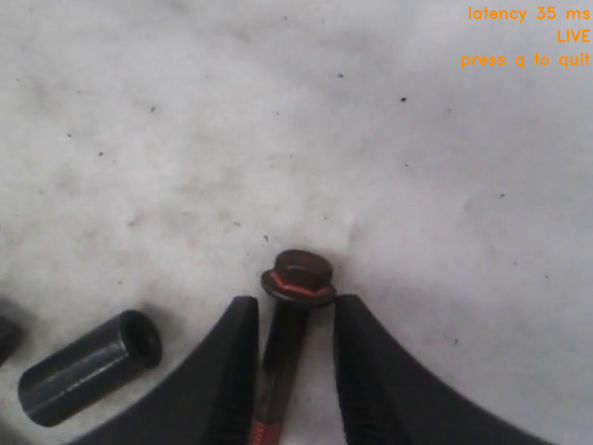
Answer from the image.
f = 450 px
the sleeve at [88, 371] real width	1.7 centimetres
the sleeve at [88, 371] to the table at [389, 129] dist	10.5 centimetres
